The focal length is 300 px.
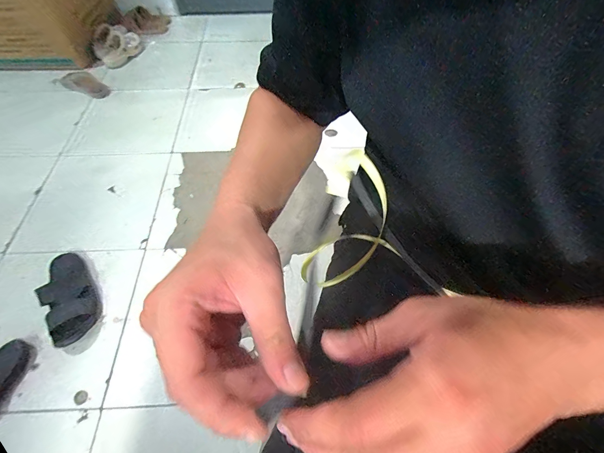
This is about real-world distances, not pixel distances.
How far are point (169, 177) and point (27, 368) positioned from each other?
628mm

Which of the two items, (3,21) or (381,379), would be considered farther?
(3,21)

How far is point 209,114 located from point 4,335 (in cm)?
94.1

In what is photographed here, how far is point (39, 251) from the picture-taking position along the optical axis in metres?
0.855

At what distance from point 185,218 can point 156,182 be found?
0.765ft

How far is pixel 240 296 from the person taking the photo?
0.171m

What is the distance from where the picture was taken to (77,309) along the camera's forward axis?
0.737m

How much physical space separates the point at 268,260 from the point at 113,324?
2.507 feet

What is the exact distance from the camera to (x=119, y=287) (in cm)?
80.3

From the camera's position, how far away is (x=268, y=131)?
32.0cm

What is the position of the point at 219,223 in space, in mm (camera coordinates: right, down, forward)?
(-56, -2, 204)

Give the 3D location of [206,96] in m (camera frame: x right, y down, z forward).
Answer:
(-0.407, -0.553, 1.278)

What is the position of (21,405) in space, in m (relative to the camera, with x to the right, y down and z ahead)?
(-0.615, 0.391, 0.657)

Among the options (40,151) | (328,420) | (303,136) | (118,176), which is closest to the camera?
(328,420)

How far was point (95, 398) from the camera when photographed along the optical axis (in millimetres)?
666

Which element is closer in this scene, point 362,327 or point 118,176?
point 362,327

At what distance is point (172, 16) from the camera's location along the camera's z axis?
161.8cm

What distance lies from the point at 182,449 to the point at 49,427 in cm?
29.4

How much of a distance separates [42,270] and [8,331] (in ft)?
0.535

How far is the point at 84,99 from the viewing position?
1.411 metres

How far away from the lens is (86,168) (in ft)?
3.314

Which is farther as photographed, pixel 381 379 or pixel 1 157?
pixel 1 157

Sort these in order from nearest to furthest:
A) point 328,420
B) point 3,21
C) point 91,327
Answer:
1. point 328,420
2. point 91,327
3. point 3,21
